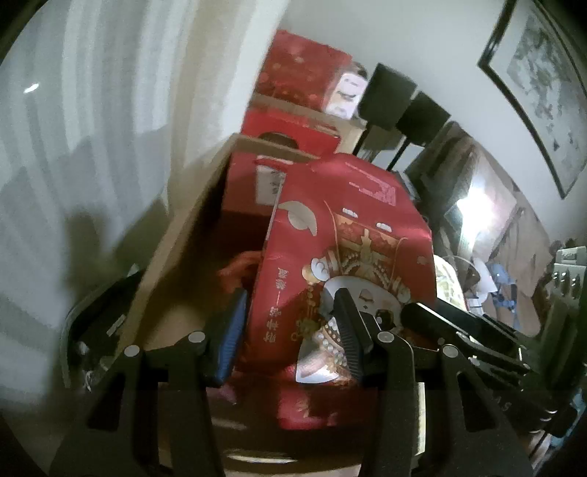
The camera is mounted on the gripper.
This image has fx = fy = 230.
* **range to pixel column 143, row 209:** 13.2 in
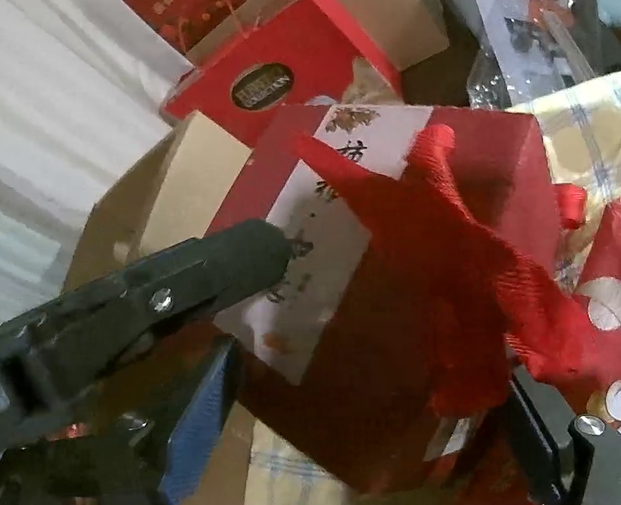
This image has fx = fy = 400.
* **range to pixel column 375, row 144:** 5.3 in
